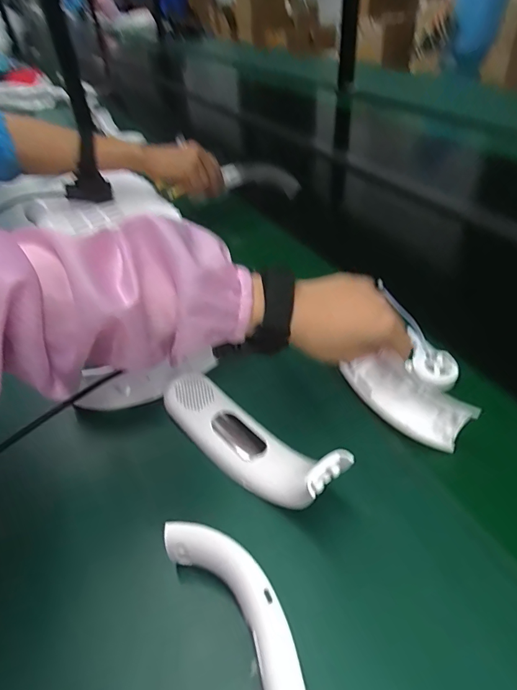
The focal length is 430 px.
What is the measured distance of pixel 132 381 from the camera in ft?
1.39

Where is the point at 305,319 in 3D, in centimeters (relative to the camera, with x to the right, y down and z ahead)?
(3.6, -1.9, 32.7)

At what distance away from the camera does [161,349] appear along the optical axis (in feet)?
1.08

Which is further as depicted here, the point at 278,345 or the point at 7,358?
the point at 278,345

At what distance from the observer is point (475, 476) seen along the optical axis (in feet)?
2.25

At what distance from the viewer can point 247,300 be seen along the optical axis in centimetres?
32.1

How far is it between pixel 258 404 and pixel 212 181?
1.459ft

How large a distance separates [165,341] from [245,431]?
11.7 centimetres

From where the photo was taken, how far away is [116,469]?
42.7 centimetres

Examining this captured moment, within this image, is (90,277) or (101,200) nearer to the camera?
(90,277)

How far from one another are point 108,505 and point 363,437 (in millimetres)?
258

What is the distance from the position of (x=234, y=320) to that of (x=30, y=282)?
0.13m

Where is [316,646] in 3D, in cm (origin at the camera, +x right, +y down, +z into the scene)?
(5.3, 27.2, 38.5)

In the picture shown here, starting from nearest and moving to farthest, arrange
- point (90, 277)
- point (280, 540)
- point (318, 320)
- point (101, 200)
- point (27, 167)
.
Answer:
point (90, 277) → point (318, 320) → point (280, 540) → point (27, 167) → point (101, 200)

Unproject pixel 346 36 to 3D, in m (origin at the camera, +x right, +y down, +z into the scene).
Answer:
(0.262, -0.923, 1.295)

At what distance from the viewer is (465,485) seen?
68.3 cm

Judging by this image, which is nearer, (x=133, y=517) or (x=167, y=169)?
(x=133, y=517)

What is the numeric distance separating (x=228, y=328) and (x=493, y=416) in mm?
585

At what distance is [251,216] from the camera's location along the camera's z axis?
826 millimetres

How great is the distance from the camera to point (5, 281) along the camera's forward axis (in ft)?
0.86

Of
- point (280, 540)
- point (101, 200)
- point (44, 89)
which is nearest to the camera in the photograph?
point (280, 540)

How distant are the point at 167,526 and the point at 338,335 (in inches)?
7.40

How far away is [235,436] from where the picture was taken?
37.5cm
